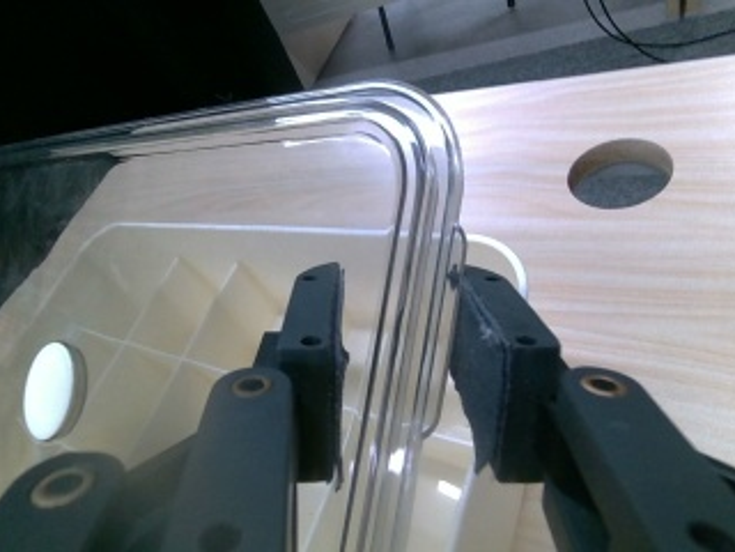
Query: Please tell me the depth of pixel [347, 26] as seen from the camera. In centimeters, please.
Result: The camera is 195.5 cm from pixel [347, 26].
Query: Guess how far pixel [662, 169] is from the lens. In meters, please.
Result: Roughly 0.263 m.
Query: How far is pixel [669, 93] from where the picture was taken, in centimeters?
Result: Looks like 28.2 cm.
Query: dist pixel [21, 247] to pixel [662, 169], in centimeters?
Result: 35.0 cm or so.
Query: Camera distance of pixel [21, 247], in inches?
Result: Looks like 10.8 in.
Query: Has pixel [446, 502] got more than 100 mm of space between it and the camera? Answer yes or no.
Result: Yes
